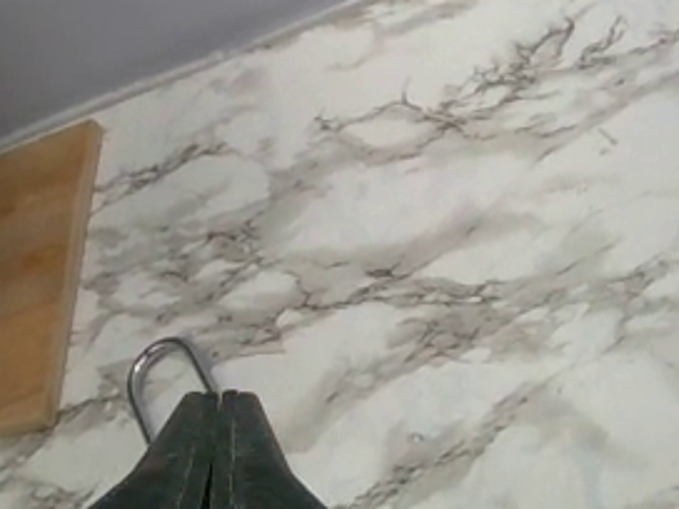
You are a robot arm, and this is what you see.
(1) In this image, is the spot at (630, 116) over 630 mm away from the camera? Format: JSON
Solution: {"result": false}
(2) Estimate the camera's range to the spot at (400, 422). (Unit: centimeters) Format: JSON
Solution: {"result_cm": 44.3}
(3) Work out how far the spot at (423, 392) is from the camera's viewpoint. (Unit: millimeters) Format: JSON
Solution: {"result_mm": 446}
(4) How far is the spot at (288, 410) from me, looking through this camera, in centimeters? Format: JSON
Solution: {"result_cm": 47.1}
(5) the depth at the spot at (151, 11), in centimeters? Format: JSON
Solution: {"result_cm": 63.1}
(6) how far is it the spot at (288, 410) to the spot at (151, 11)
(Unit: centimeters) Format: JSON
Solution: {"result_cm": 29.8}
